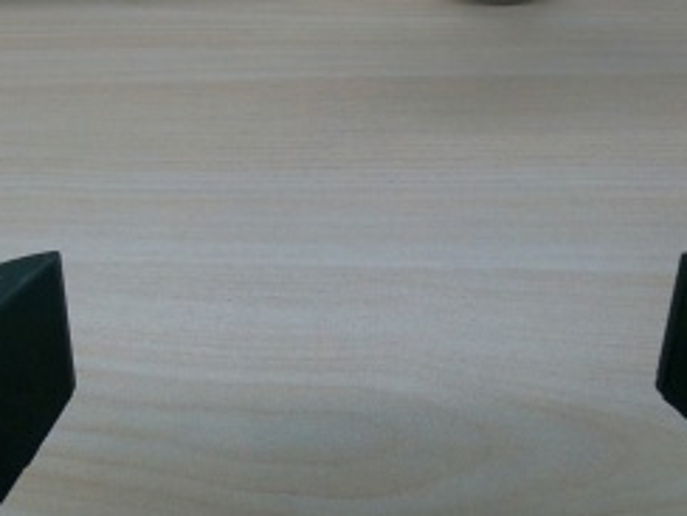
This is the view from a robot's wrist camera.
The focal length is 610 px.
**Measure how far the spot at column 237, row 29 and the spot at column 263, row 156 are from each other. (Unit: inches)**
About 3.0 in.

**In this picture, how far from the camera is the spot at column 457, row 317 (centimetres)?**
About 17.7 cm.

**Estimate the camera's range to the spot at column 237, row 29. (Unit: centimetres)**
About 25.6 cm.

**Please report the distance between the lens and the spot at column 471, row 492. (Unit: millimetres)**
About 151 mm.

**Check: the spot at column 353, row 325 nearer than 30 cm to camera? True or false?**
True.

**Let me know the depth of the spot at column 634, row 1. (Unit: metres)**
About 0.251 m.

